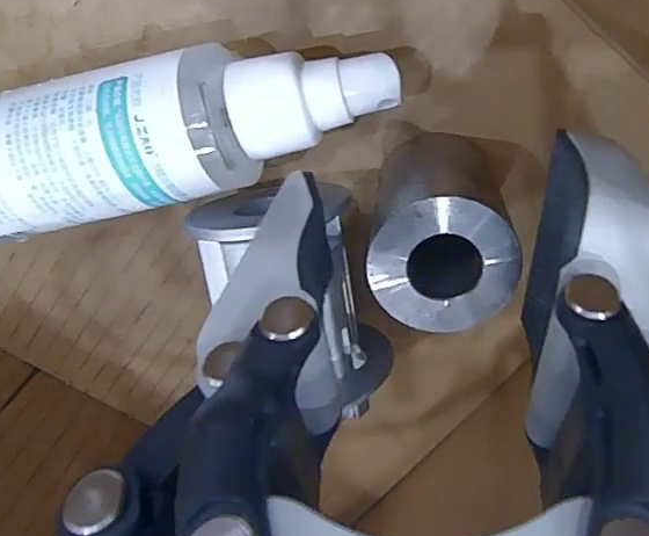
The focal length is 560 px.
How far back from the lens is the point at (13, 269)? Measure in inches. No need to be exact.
9 inches
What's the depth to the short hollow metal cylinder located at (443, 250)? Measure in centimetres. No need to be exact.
15 centimetres
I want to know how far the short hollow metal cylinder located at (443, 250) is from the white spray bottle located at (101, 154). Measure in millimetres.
89 millimetres
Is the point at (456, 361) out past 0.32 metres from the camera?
no
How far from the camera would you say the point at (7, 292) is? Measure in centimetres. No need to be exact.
23 centimetres
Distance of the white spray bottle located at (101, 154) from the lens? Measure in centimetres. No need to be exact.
15 centimetres
